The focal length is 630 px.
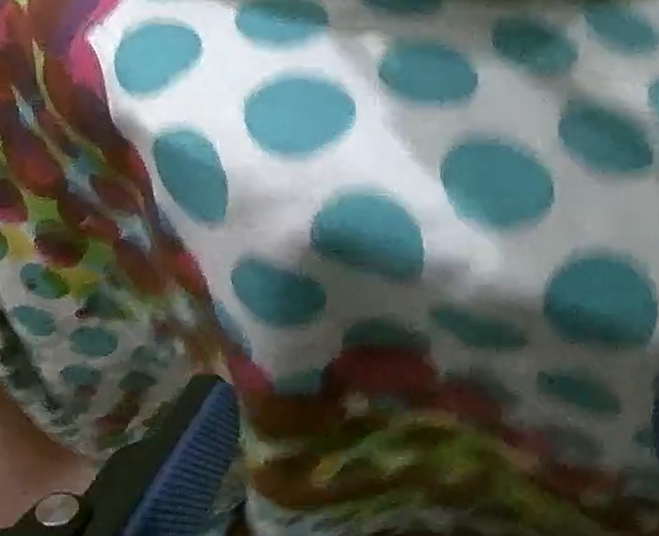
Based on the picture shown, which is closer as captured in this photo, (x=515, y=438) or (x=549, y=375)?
(x=549, y=375)

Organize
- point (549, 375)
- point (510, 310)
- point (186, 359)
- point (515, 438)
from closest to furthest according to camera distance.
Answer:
point (510, 310) → point (549, 375) → point (515, 438) → point (186, 359)

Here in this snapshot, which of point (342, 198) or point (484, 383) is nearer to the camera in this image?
point (342, 198)

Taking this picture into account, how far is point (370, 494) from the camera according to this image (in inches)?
11.53

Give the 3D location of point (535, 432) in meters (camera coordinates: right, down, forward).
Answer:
(0.066, 0.056, 0.195)

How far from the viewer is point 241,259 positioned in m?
0.152

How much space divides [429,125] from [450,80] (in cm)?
1.7

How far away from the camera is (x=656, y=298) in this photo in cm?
11.9

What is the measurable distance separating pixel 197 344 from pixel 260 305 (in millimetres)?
94

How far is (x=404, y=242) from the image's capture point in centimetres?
13.1

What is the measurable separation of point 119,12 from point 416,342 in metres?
0.123

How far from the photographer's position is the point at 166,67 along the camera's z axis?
14.9 cm

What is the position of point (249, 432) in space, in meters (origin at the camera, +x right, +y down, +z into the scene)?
(-0.030, 0.059, 0.221)

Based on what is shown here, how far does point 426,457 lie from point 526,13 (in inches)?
7.17

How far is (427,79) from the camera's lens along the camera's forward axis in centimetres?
14.6

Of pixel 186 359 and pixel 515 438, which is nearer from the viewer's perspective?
pixel 515 438

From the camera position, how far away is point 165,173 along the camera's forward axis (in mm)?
152

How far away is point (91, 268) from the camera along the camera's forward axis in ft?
0.872

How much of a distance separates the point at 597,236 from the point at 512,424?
0.096m

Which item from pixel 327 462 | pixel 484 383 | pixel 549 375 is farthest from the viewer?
pixel 327 462

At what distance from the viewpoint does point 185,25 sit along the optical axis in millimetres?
155

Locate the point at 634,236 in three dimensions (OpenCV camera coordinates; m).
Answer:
(0.065, -0.006, 0.123)

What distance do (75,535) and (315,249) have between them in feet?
0.272
